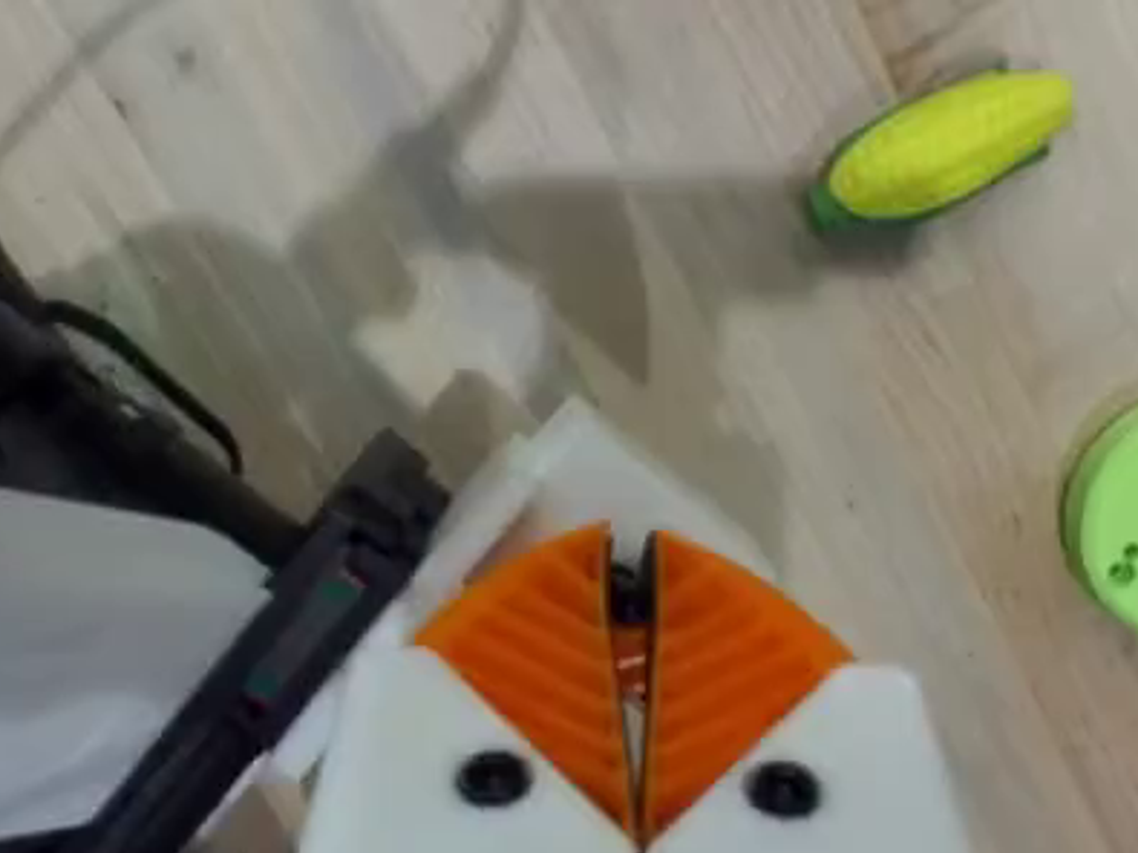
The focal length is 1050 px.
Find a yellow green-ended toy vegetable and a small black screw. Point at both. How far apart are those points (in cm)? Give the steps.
Yellow green-ended toy vegetable: pixel (955, 139), depth ≈ 32.7 cm
Small black screw: pixel (782, 782), depth ≈ 12.5 cm
Difference in the image plane ≈ 16.9 cm
Depth difference = 32.7 - 12.5 = 20.2 cm
Total distance = √(difference in the image plane² + depth difference²) = √(16.9² + 20.2²) = 26.3 cm
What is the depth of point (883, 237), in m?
0.362
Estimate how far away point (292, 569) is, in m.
0.186
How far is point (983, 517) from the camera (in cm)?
38.8
